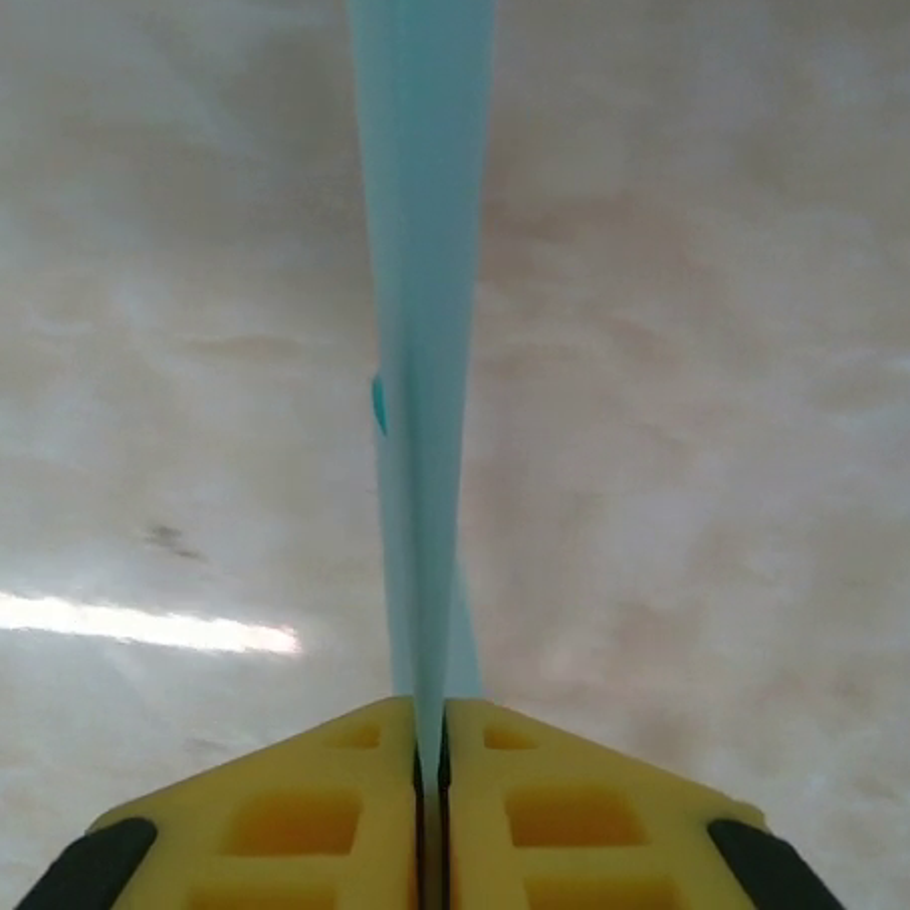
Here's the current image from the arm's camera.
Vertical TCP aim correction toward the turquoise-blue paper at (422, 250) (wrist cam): Up.
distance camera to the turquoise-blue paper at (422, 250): 17.8 cm.
